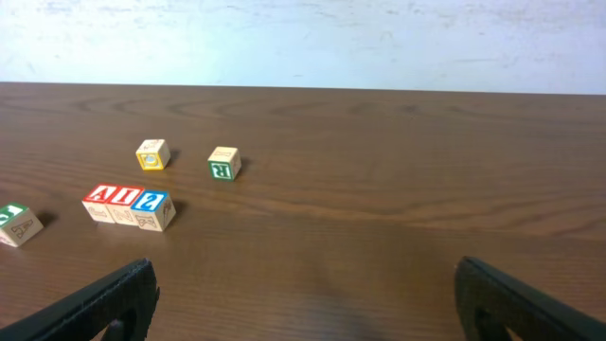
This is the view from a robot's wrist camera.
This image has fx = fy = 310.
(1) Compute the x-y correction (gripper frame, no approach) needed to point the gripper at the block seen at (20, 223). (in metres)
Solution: Left 0.291 metres; down 0.110 metres
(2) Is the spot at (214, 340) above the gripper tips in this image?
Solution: No
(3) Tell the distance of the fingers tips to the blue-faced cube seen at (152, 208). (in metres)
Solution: 0.263 metres
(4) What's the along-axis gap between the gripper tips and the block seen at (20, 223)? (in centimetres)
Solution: 19.0 centimetres
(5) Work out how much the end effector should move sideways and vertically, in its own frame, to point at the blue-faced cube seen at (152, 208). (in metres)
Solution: Left 0.151 metres; down 0.095 metres
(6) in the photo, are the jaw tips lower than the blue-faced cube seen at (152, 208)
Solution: Yes
